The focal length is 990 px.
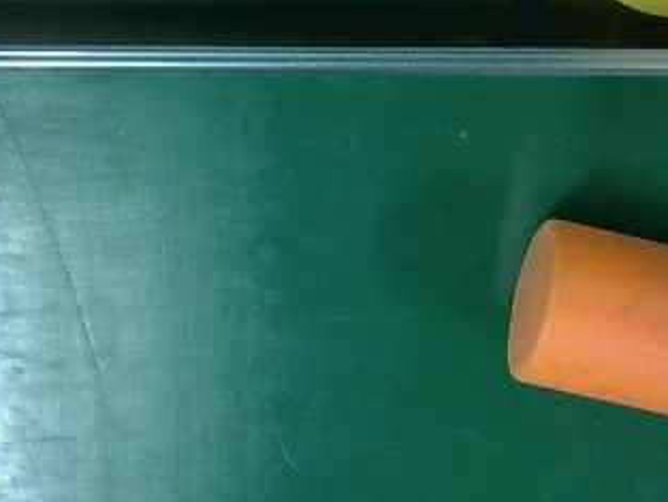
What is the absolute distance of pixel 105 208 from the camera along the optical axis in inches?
11.51

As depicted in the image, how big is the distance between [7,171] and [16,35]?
74 millimetres

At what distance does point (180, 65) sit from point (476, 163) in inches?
3.43

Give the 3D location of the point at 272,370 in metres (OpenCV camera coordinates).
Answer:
(-0.019, 0.037, 0.308)

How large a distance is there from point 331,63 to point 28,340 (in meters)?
0.129

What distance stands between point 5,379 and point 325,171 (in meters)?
0.124

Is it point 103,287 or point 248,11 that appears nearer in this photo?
point 103,287

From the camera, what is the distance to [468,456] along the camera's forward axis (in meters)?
0.314

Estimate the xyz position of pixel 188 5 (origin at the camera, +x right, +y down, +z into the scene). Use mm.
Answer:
(-49, -82, 333)

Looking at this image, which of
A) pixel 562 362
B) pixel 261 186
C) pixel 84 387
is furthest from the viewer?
pixel 84 387

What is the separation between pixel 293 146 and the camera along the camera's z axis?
281 mm

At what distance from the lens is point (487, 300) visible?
0.968 feet

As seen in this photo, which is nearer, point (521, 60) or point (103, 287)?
point (521, 60)

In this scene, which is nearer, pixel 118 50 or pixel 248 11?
pixel 118 50

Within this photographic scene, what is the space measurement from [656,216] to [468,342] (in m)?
0.066

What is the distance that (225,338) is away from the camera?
30.6 centimetres

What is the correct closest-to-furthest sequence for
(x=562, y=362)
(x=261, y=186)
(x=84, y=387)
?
(x=562, y=362) → (x=261, y=186) → (x=84, y=387)

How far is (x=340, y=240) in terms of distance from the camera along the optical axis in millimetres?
291

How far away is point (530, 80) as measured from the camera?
26.9 centimetres

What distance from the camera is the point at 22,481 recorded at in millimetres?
330

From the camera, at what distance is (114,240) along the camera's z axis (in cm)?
29.6

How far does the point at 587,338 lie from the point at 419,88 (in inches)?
3.20

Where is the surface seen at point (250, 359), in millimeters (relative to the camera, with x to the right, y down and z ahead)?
(-26, 34, 307)
